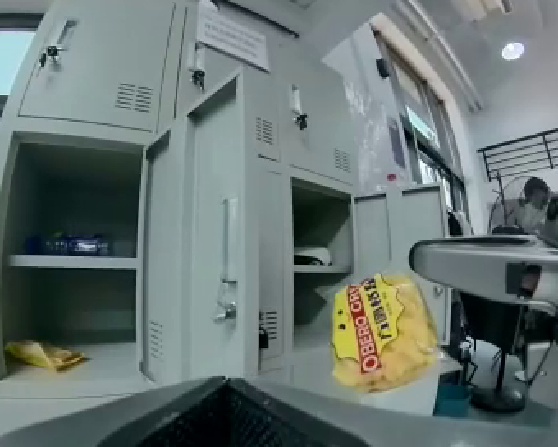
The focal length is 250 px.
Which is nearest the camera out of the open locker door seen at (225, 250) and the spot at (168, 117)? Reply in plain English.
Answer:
When the open locker door seen at (225, 250) and the spot at (168, 117) are compared by distance to the camera, the closer is the open locker door seen at (225, 250).
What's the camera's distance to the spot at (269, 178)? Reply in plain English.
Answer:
From the viewpoint of this photo, the spot at (269, 178) is 0.565 meters away.
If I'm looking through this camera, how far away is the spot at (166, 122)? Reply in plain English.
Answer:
Seen from the camera, the spot at (166, 122) lies at a depth of 0.438 meters.
